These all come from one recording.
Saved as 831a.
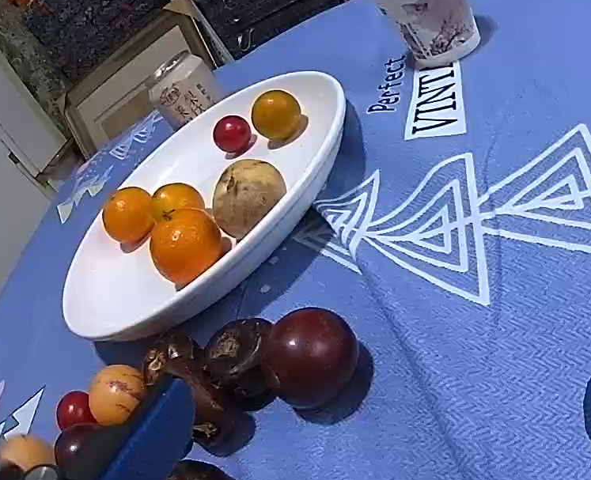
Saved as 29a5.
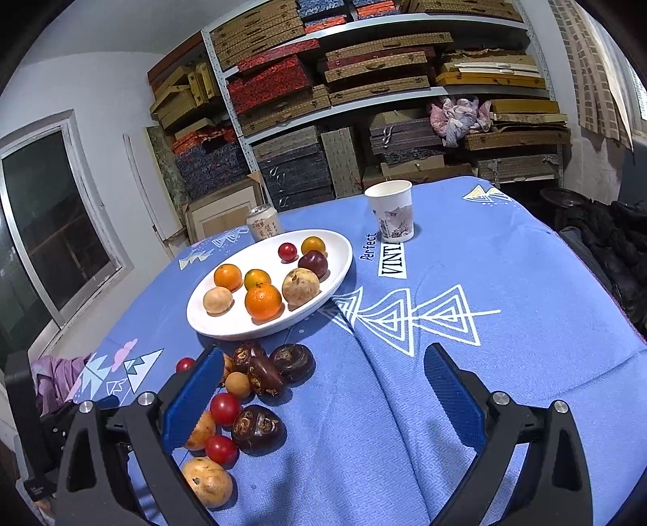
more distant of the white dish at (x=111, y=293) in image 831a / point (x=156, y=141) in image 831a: point (x=156, y=141) in image 831a
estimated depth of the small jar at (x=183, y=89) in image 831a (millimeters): 436
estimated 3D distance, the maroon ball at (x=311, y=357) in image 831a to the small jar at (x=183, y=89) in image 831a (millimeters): 338
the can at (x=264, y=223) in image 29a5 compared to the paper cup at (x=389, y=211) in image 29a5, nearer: paper cup
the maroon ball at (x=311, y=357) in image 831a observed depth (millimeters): 175
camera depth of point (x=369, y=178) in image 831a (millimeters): 280
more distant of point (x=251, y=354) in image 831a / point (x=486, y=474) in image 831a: point (x=251, y=354) in image 831a
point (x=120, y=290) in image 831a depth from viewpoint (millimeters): 358
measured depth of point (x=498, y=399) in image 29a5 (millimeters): 61
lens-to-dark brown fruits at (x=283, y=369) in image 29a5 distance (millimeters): 210
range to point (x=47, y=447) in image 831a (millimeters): 260
